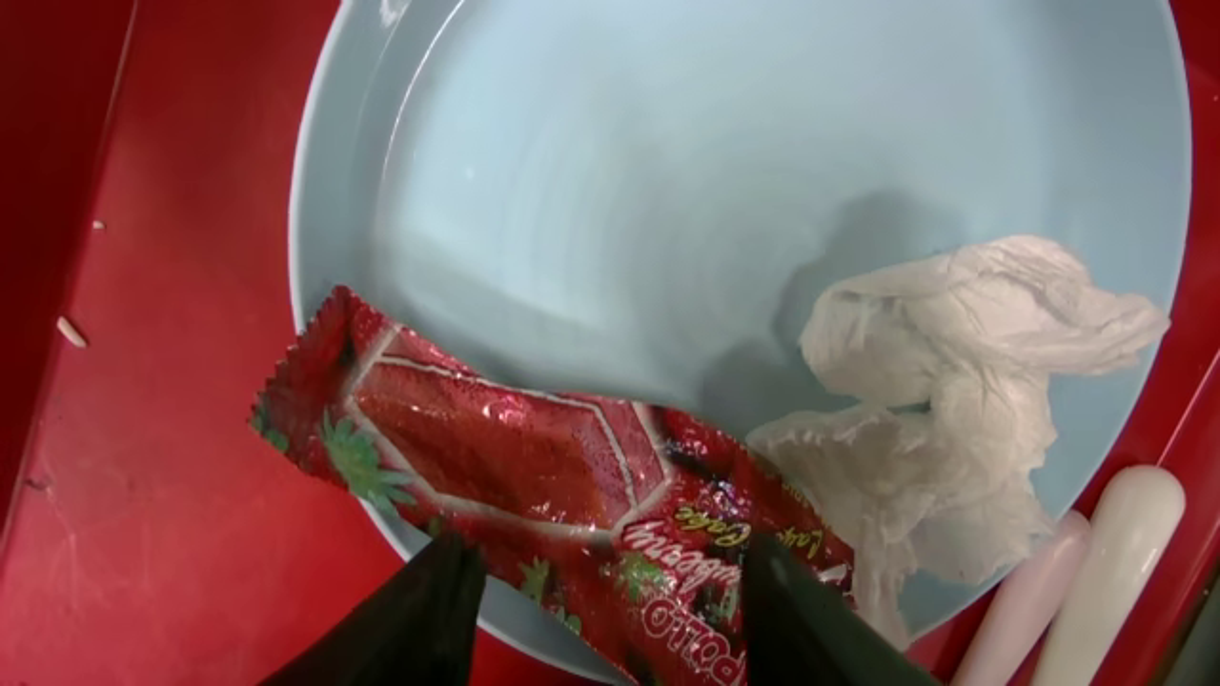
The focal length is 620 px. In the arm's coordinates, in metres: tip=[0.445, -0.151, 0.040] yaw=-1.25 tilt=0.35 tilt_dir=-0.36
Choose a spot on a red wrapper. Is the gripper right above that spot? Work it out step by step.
Red wrapper: pixel (555, 458)
Spot straight below the gripper: (587, 520)
Error right in the picture ≈ -0.005 m
Error up in the picture ≈ 0.011 m
Picture right, in the arm's axes = (cos(yaw), sin(yaw)) = (cos(-1.25), sin(-1.25)) = (0.315, -0.949)
Picture up, in the arm's axes = (-sin(yaw), cos(yaw)) = (0.949, 0.315)
Move = error right · picture right + error up · picture up = -0.005 · (0.315, -0.949) + 0.011 · (0.949, 0.315) = (0.009, 0.008) m
New position = tip + move = (0.445, -0.151) + (0.009, 0.008) = (0.454, -0.143) m
Length of the move = √(0.009² + 0.008²) = 0.012 m
Lined up (within 0.02 m)? 0.012 < 0.02, so yes
